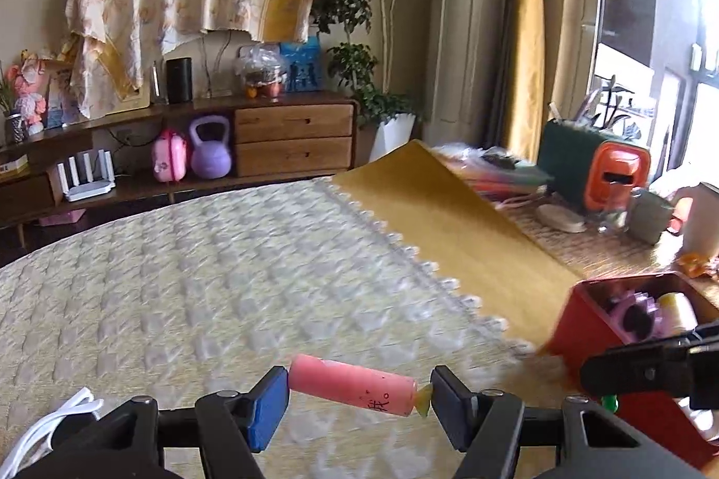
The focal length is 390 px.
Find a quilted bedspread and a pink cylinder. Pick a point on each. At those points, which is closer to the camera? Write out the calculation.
Quilted bedspread: pixel (207, 289), depth ≈ 34.9 cm
Pink cylinder: pixel (350, 385), depth ≈ 14.6 cm
Compare the depths: 14.6 < 34.9
Closer: pink cylinder
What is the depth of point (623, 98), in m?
1.542
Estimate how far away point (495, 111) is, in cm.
154.2
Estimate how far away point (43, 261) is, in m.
0.364
